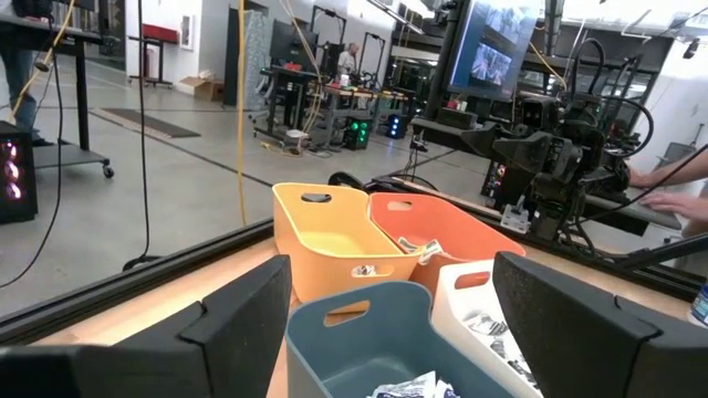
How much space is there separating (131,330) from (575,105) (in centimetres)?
68.1

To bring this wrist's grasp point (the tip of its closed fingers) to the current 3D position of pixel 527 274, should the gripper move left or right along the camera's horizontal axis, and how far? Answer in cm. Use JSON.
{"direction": "right", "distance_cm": 3.2}

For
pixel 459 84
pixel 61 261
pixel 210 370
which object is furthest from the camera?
pixel 61 261

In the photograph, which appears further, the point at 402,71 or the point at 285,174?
the point at 402,71

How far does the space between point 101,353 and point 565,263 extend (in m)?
0.722

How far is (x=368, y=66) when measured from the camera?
4.365m

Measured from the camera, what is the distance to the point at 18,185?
1577 mm

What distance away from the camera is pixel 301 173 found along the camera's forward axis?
9.373 ft

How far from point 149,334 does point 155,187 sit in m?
2.435

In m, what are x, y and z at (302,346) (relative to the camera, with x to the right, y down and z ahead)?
(-0.041, 0.108, 0.267)

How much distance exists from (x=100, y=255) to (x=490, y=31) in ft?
5.706

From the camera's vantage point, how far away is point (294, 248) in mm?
362

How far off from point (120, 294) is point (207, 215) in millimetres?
1783

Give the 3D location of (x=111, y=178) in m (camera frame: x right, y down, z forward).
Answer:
(-1.522, -0.149, 2.197)

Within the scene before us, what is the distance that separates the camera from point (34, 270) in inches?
52.55

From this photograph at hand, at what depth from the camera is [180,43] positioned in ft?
14.622

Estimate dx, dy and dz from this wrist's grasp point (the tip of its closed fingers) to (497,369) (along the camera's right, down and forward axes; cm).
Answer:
(9.9, 11.1, 16.7)

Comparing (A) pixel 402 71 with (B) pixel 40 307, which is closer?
(B) pixel 40 307

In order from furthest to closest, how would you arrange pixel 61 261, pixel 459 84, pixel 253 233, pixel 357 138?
pixel 357 138 > pixel 61 261 > pixel 459 84 > pixel 253 233

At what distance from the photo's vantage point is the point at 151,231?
1732 mm

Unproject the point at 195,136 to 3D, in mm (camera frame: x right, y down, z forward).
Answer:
(-1484, -606, 3272)

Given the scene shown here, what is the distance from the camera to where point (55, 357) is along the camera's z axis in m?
0.035

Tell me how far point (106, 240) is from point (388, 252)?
5.419 feet

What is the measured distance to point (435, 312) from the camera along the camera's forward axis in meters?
0.334

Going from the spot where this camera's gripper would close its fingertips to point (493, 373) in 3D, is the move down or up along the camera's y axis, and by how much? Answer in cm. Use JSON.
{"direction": "down", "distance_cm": 11.4}

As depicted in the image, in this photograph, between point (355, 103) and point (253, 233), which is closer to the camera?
point (253, 233)

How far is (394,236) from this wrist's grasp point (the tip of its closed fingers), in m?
0.482
